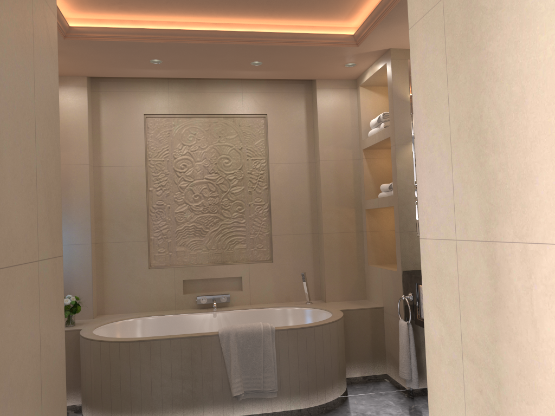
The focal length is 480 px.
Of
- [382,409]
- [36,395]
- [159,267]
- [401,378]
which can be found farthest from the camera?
[159,267]

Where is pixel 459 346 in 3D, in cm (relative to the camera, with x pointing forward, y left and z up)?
(124, -47, -36)

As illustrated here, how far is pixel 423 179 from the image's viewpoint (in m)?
1.40

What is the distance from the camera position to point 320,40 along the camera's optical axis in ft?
11.3

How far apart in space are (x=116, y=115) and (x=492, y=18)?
3556mm

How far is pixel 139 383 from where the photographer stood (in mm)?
3012

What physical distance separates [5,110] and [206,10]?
8.22 ft

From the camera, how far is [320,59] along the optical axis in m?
3.74

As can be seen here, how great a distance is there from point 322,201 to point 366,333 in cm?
116

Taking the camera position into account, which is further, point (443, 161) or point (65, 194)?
point (65, 194)

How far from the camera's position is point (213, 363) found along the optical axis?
10.1 feet

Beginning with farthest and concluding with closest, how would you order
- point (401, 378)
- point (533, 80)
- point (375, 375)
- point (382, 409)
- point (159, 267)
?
1. point (159, 267)
2. point (375, 375)
3. point (401, 378)
4. point (382, 409)
5. point (533, 80)

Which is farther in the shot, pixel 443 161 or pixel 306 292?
pixel 306 292

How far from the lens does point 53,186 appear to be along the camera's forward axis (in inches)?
47.1

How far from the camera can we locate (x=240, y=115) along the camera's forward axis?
428 cm

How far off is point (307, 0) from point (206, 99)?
1460 mm

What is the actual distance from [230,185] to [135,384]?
186 centimetres

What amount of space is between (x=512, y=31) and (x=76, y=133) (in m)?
3.57

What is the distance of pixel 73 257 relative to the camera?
383 cm

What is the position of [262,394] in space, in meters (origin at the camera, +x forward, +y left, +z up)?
(3.10, 0.10, -1.20)

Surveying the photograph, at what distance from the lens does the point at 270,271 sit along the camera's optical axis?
4.25 metres

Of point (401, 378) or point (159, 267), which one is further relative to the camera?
point (159, 267)

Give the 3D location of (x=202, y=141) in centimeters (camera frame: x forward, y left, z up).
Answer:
(422, 65, 58)
